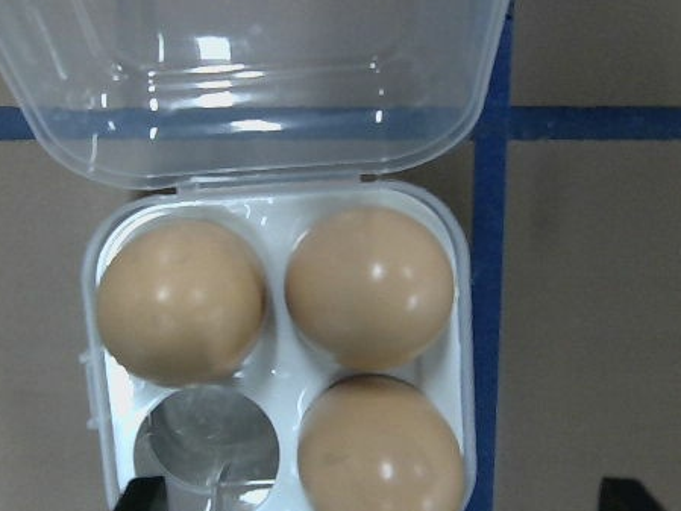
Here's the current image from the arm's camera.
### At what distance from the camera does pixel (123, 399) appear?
about 0.186 meters

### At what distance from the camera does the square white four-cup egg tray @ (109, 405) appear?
about 0.186 meters

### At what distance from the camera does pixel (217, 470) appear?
about 0.213 meters

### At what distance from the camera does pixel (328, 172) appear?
about 0.187 meters

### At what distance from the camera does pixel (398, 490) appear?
about 0.165 meters

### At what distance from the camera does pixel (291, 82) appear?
about 0.203 meters

